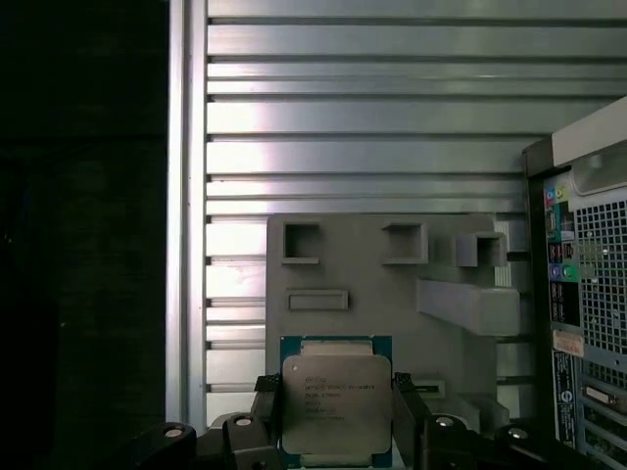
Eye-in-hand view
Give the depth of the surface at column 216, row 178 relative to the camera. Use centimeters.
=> About 37.9 cm.
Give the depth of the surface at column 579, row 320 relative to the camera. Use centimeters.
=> About 32.1 cm.
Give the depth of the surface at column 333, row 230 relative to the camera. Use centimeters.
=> About 37.1 cm.
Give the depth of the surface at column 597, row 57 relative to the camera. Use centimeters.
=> About 39.4 cm.
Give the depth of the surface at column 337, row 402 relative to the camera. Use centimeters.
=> About 15.0 cm.
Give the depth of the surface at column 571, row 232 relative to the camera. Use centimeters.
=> About 32.9 cm.
